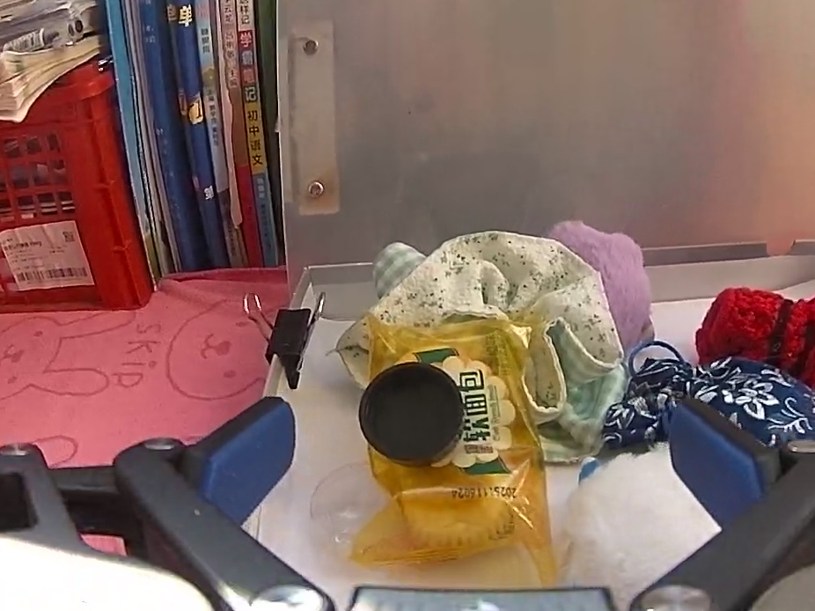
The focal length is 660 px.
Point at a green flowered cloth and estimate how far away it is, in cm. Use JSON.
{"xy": [503, 274], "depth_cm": 29.4}
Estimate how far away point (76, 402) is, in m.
0.277
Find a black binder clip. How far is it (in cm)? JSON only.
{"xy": [292, 335], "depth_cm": 27.6}
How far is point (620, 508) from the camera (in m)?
0.187
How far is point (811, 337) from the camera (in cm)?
26.6
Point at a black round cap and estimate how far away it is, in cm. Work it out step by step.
Pixel: (411, 415)
Edge pixels: (358, 414), (463, 414)
Apparent size = 463 − 358 = 105 px
Physical size ≈ 3.4 cm
Depth = focal length × physical size ÷ apparent size = 660 × 3.4 ÷ 105 = 21.4 cm
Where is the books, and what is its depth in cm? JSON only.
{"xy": [195, 54], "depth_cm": 31.7}
